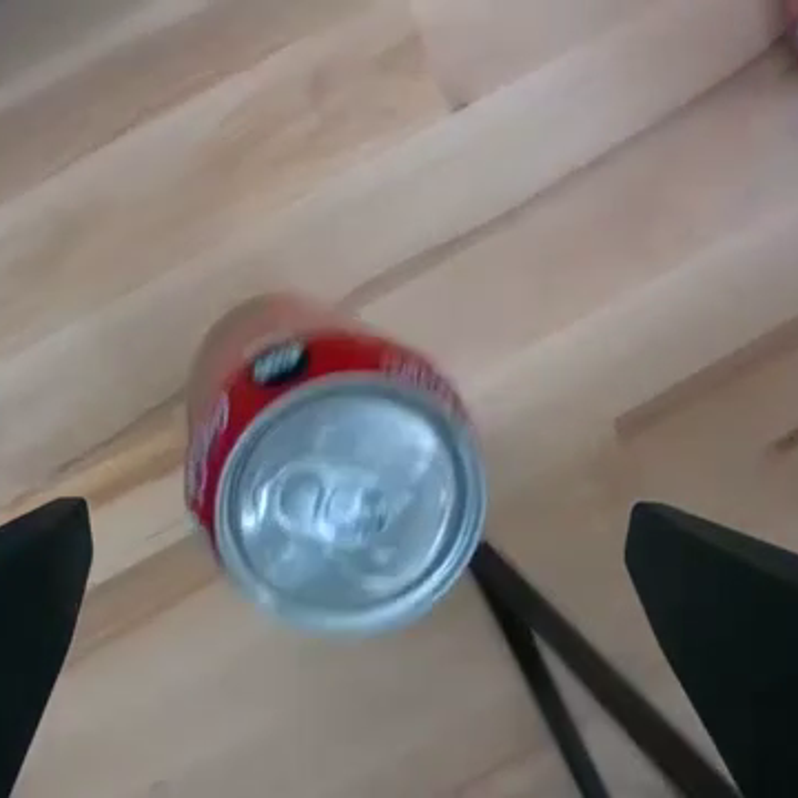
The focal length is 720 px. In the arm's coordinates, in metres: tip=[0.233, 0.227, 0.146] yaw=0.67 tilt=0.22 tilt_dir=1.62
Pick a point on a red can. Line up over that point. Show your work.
Red can: pixel (335, 479)
Spot straight below the gripper: (337, 489)
Offset right in the image ≈ 0.000 m
Offset up in the image ≈ 0.001 m
Image right, in the arm's axes = (cos(yaw), sin(yaw)) = (cos(0.67), sin(0.67)) = (0.784, 0.621)
Image up, in the arm's axes = (-sin(yaw), cos(yaw)) = (-0.621, 0.784)
Move = offset right · image right + offset up · image up = 0.000 · (0.784, 0.621) + 0.001 · (-0.621, 0.784) = (-0.001, 0.001) m
Target = tip + move = (0.233, 0.227) + (-0.001, 0.001) = (0.232, 0.228) m
Length of the move = √((-0.001)² + 0.001²) = 0.001 m
Lined up to begin with (within 0.02 m)? 0.001 < 0.02, so yes
